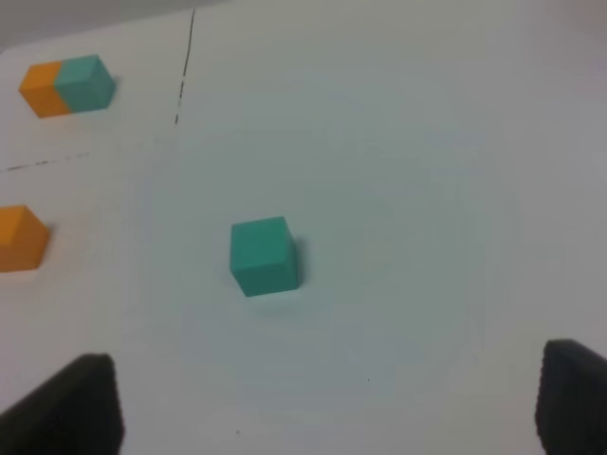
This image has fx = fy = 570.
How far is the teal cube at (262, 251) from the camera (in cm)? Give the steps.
Actual size ≈ 5.4 cm
Endpoints: (258, 220), (268, 292)
Apparent size = √((268 - 258)² + (292 - 220)²) = 73 px
Depth = focal length × actual size / apparent size = 570 × 5.4 / 73 = 42.2 cm
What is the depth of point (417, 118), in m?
0.51
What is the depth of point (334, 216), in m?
0.46
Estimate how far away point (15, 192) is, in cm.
55.2
